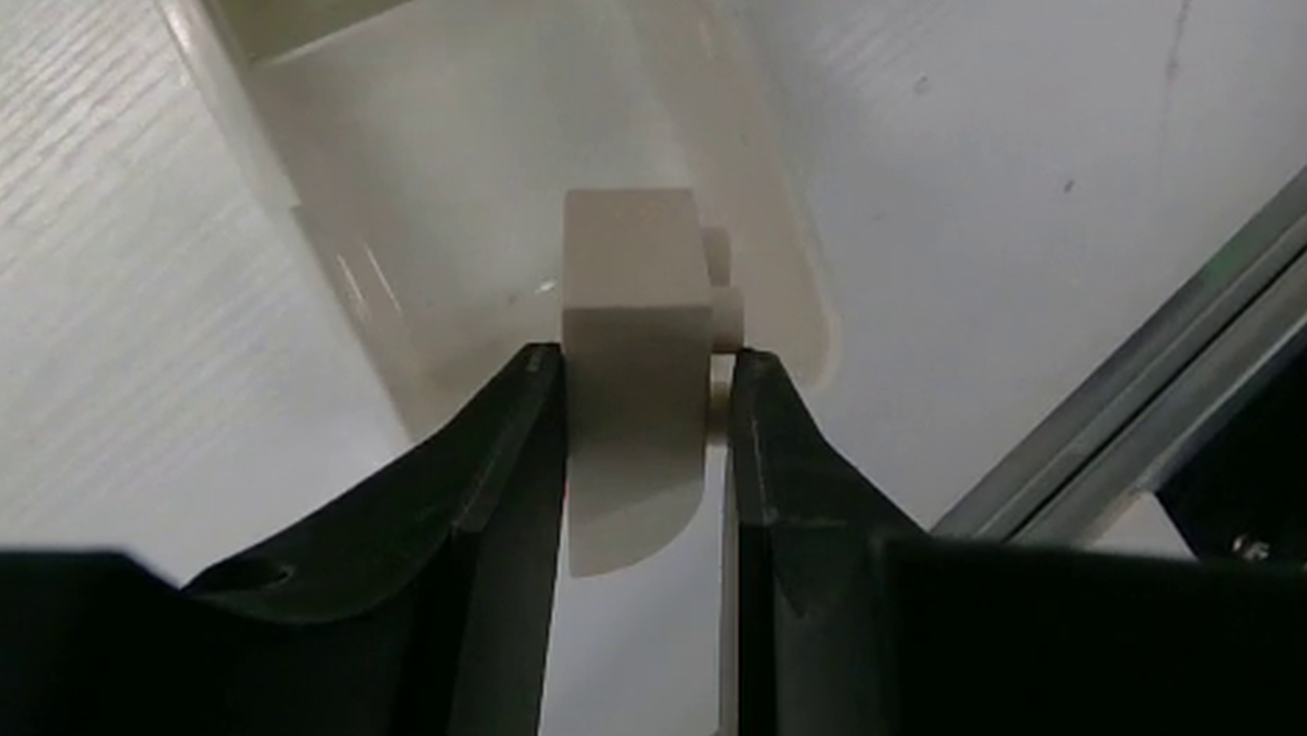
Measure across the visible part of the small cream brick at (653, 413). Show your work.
Physical size ≈ 5.1 cm
Opposite edges: (648, 187), (657, 552)
Size in the image = √((657 - 648)² + (552 - 187)²) = 365 px
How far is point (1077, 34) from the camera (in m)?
0.31
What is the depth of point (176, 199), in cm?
24.7
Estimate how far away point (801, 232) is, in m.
0.30
